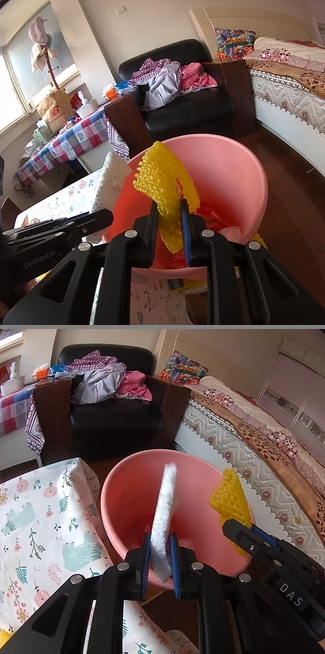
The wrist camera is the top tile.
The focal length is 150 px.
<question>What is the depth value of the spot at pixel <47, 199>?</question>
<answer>~360 millimeters</answer>
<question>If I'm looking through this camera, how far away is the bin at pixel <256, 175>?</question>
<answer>~155 millimeters</answer>
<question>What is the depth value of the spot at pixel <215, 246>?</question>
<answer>~64 millimeters</answer>
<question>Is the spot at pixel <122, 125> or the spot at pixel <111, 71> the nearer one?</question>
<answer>The spot at pixel <122, 125></answer>
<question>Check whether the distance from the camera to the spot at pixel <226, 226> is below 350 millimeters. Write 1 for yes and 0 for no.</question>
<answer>1</answer>
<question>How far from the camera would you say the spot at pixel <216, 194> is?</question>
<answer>~280 millimeters</answer>
